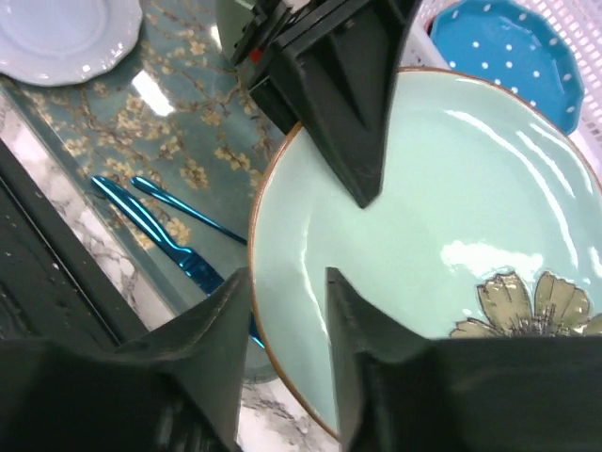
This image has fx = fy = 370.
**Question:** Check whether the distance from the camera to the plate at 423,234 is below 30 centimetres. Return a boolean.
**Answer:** True

